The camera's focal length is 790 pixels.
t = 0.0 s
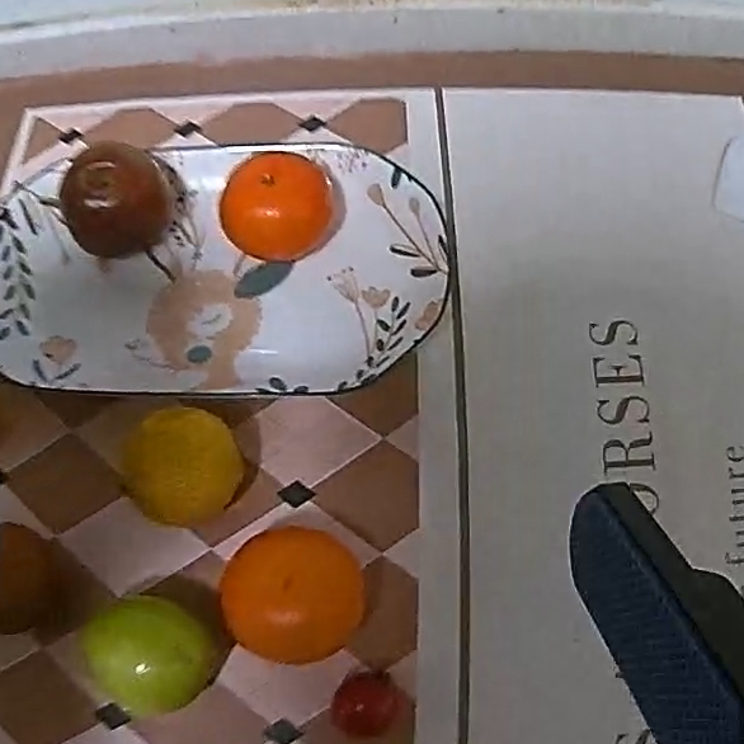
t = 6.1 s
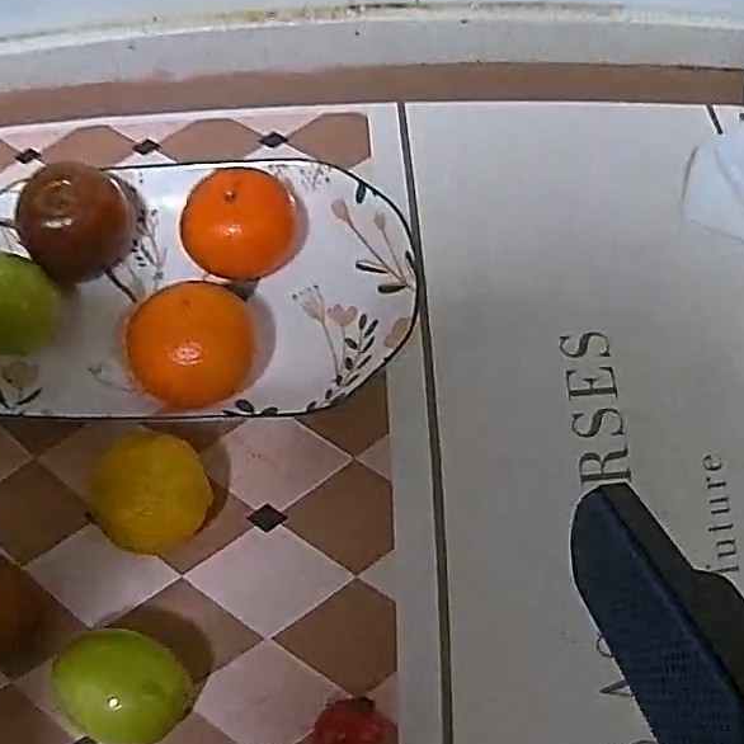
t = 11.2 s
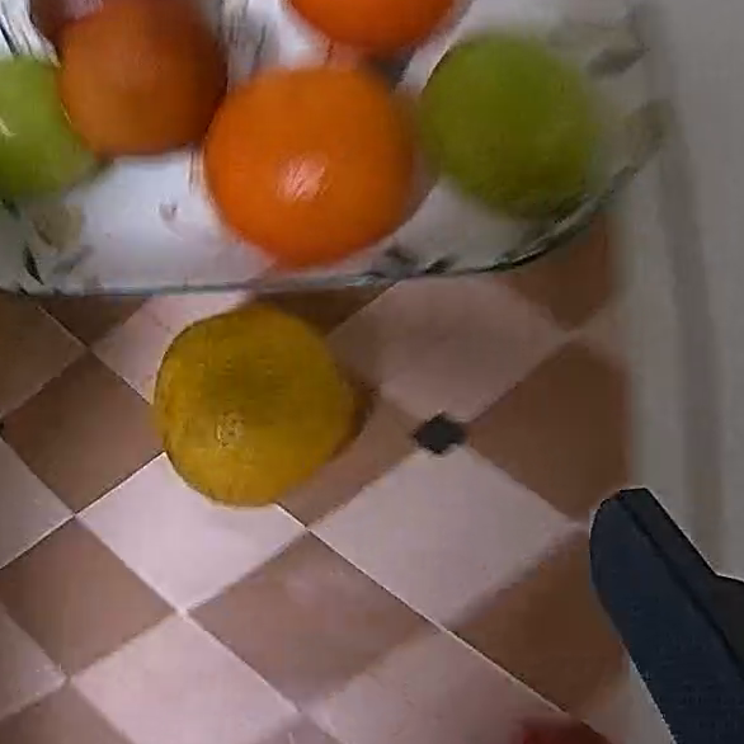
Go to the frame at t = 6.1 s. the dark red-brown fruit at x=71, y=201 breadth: 68 millimeters
